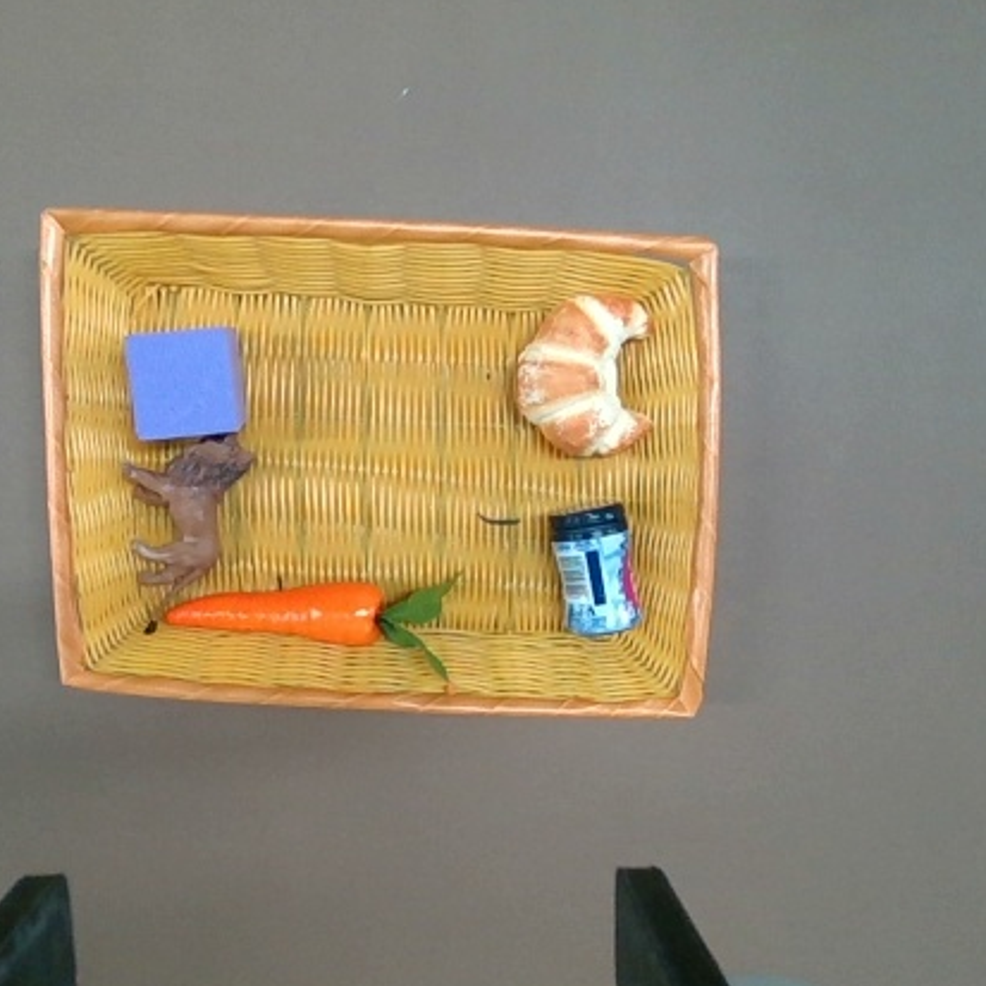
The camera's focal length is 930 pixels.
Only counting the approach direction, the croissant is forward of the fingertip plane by 404 mm.
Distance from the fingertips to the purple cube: 420 mm.
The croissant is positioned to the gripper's right.
